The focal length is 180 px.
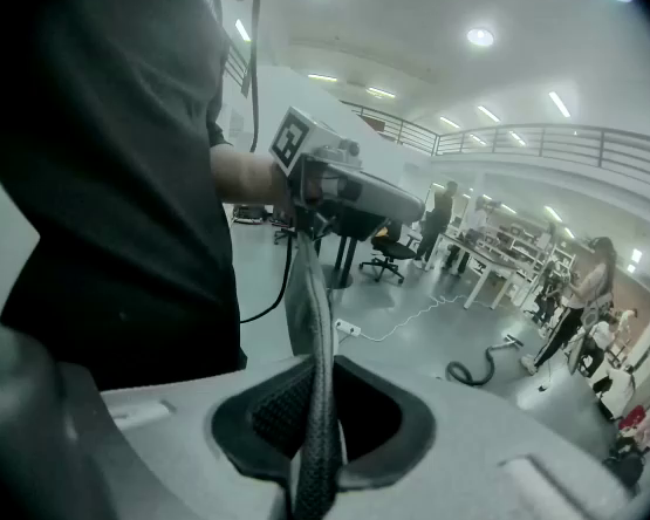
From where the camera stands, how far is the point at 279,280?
1.971m

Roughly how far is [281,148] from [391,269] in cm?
251.9

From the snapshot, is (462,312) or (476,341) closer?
(476,341)

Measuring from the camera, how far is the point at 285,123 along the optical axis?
0.178 meters

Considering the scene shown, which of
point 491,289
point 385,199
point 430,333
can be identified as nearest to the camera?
point 385,199

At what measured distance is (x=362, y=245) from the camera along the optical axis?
3606mm

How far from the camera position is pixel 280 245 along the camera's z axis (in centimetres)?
287.2

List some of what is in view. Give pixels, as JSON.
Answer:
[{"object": "dust bag", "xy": [310, 317]}]

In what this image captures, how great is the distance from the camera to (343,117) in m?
3.091

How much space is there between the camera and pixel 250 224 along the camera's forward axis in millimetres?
3606

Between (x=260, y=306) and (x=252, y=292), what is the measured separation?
0.231 metres

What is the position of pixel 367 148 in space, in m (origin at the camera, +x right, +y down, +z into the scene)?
(0.944, -2.562, 3.573)

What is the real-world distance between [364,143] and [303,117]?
425.7cm

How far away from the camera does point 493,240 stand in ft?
10.255

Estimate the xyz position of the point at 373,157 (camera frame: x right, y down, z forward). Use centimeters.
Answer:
(111.2, -241.9, 372.5)

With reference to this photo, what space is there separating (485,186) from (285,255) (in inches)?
204.63

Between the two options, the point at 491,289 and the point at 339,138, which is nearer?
the point at 339,138

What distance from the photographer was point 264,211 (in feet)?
12.143
